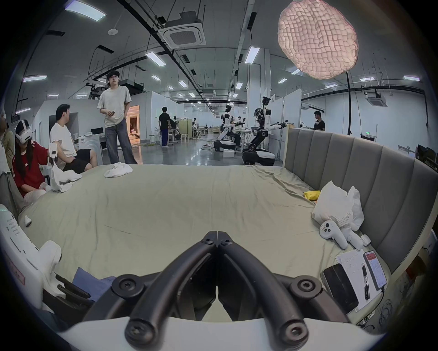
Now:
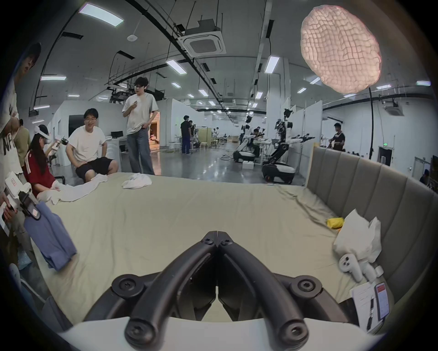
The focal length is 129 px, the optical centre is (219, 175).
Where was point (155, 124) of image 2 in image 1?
[134, 118]
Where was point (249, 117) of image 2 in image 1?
[229, 107]
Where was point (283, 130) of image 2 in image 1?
[262, 117]
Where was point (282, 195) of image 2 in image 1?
[259, 174]
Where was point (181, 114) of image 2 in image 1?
[160, 106]
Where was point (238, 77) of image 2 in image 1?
[218, 67]
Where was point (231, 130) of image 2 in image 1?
[212, 121]
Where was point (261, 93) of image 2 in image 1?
[241, 83]
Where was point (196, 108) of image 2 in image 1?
[176, 100]
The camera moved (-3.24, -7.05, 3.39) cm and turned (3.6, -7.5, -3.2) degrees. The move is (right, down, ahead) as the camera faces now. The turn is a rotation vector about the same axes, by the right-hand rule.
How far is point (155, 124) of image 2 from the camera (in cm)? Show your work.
Match in image 1: (134, 118)
Lens distortion: too large to triangulate
Depth ≈ 665.3 cm
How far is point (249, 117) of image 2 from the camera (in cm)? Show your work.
Match in image 1: (229, 107)
Lens distortion: too large to triangulate
Depth ≈ 377.8 cm
